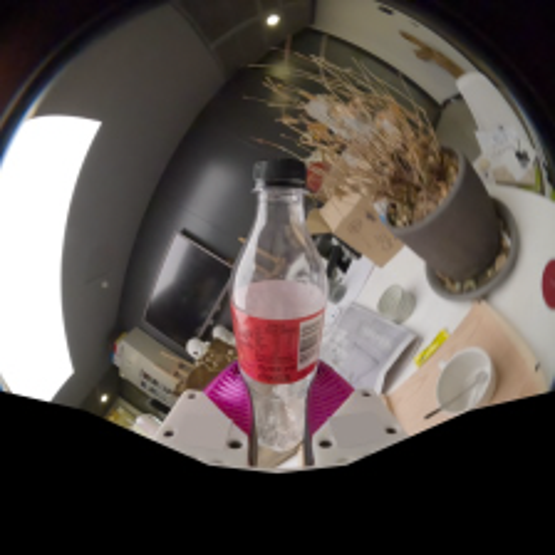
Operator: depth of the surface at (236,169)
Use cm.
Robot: About 217.8 cm.
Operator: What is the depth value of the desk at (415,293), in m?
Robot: About 0.460 m.
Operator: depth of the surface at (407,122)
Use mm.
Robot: About 236 mm.
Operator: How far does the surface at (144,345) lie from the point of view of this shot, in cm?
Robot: About 278.9 cm.
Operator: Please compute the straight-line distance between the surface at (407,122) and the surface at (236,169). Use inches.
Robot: About 89.0 in.
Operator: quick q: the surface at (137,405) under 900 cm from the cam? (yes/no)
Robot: Yes.
